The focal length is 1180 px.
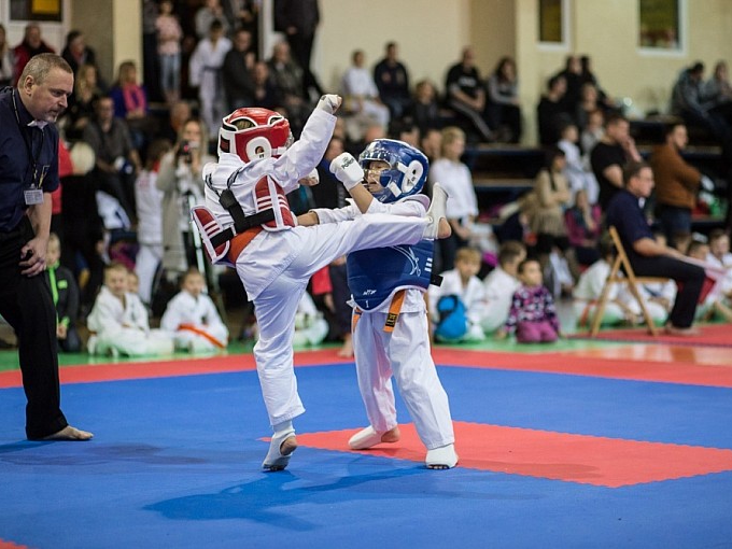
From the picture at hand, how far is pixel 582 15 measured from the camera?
734 inches

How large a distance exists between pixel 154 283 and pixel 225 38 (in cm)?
458

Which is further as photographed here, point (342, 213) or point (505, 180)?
point (505, 180)

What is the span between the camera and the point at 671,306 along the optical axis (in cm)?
1211

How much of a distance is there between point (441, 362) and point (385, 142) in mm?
4074

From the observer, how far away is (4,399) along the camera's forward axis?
7.22 m

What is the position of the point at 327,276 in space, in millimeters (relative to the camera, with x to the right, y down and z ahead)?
(-334, 14, 10318)

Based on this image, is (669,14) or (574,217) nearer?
(574,217)

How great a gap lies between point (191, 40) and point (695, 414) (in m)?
11.2

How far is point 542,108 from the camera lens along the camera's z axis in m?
17.0

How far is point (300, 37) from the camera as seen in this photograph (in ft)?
50.3

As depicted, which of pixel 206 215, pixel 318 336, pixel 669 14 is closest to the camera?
pixel 206 215

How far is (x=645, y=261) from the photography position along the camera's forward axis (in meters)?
10.6

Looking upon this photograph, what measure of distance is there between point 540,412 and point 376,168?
1959 millimetres

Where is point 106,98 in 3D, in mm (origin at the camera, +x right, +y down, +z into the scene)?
(-2630, -1781, 11969)

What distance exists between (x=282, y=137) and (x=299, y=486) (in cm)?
144

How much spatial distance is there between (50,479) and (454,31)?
14.4 meters

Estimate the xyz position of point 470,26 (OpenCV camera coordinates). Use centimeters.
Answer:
(164, -387, 1838)

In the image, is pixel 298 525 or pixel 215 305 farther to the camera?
pixel 215 305

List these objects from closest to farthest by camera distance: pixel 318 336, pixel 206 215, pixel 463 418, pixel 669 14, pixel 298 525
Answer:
pixel 298 525
pixel 206 215
pixel 463 418
pixel 318 336
pixel 669 14

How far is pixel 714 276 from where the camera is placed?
1162 cm

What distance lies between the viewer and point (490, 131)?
17.0 m

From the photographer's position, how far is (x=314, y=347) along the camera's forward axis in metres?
10.4
